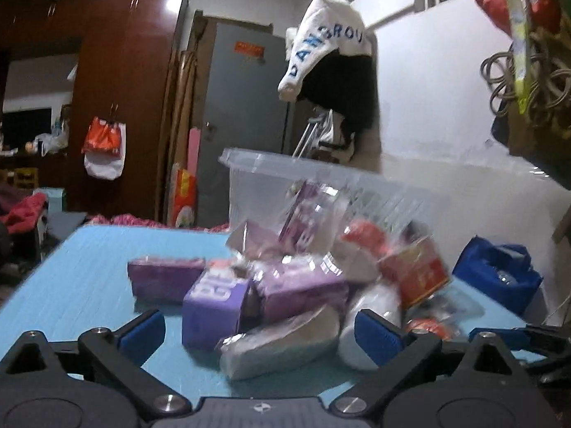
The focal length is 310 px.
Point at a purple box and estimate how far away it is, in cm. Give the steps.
Location: (214, 302)
Opposite edges: (183, 303), (240, 319)
Span in pixels = √((240 - 183)² + (319 - 303)²) = 59 px
Physical span ≈ 4.0 cm
Depth = focal length × physical span / span in pixels = 310 × 4.0 / 59 = 21.0 cm
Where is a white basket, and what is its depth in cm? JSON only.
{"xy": [260, 177], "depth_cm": 28.9}
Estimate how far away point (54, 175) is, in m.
2.08
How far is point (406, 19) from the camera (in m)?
0.99
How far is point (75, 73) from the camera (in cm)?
189.6
